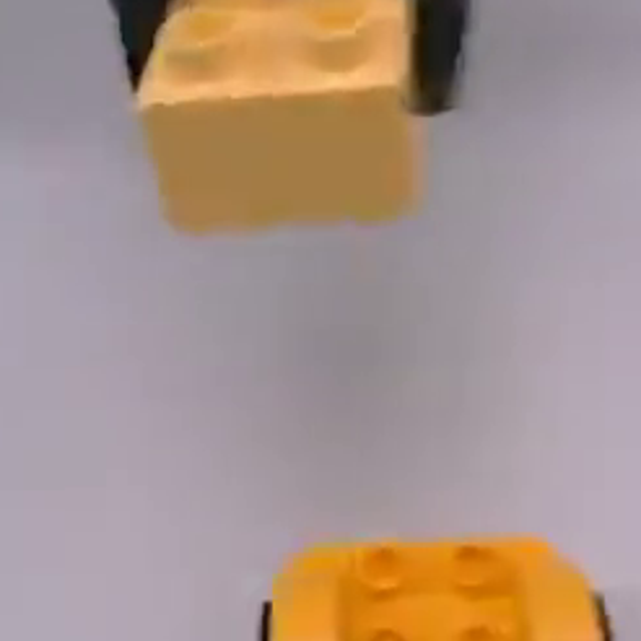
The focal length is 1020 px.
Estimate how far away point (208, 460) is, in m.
0.228
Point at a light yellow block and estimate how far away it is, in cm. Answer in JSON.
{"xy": [276, 84], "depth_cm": 11.5}
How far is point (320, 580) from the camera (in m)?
0.167
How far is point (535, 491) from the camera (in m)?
0.217
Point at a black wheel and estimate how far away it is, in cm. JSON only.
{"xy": [266, 629], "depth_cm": 17.8}
